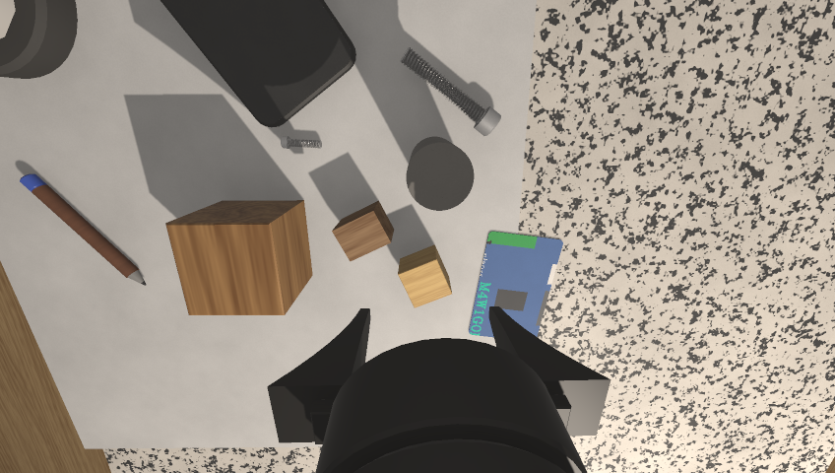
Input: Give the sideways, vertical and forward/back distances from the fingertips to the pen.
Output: Left: 23.6 centimeters, up: 2.6 centimeters, forward: 6.9 centimeters.
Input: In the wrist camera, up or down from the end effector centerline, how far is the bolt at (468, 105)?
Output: Up: 10.3 centimeters.
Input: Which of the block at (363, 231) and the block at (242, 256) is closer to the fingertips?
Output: The block at (363, 231).
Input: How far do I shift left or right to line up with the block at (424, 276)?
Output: Left: 0.1 centimeters.
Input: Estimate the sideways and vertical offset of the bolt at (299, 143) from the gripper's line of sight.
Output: Left: 8.0 centimeters, up: 8.1 centimeters.
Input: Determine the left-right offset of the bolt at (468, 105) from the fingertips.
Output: Right: 2.5 centimeters.
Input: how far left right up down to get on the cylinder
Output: Right: 0.4 centimeters, up: 7.3 centimeters.
